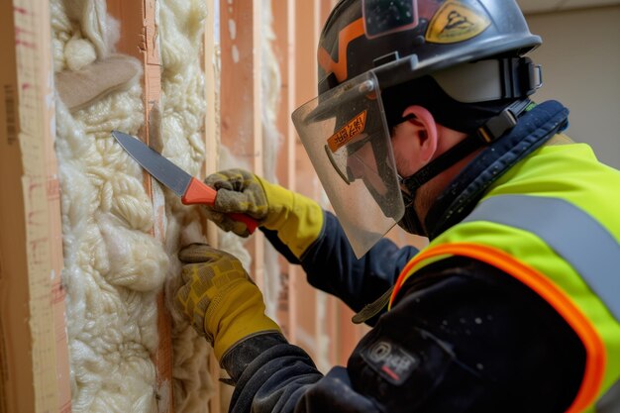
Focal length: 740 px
170 cm: is the black jacket sleeve located at (346,267) farther than that from the camera? Yes or no? no
Taking 60 cm as the threshold, is the helmet chin strap located at (454,157) beyond it from the camera? Yes or no? yes
How far does the utility knife lie from the point of view of this shot? 98 cm
what's the real distance the orange knife handle located at (209,199) to the yellow work glove located at (264,208) 12 cm
Distance, the face shield located at (354,158) to the black jacket sleeve located at (346,267)? 28 cm
